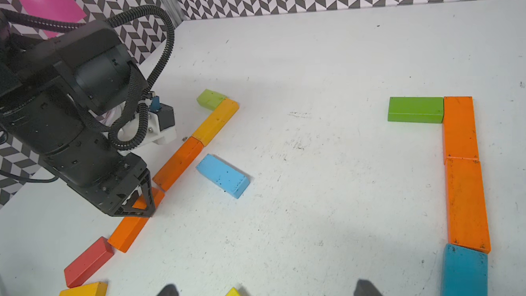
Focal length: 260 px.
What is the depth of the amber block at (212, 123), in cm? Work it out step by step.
Actual size ≈ 8.8 cm
Edges: (198, 140), (233, 101)
Apparent size = √((233 − 198)² + (140 − 101)²) = 52 px
Distance = focal length × actual size / apparent size = 260 × 8.8 / 52 = 44.0 cm
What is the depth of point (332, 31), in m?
0.51
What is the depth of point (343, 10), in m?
0.55
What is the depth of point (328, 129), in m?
0.37
